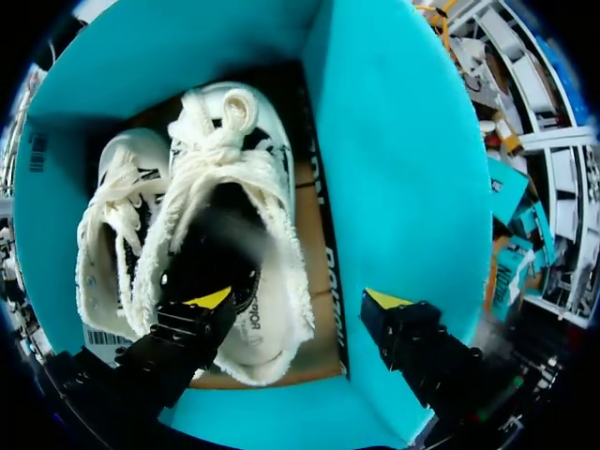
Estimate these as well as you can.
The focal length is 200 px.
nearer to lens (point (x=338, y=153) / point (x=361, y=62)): Point (x=361, y=62)
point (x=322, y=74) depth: 11.2 cm
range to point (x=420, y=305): 7.2 cm
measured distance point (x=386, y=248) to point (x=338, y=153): 6.8 cm
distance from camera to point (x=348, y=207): 12.8 cm
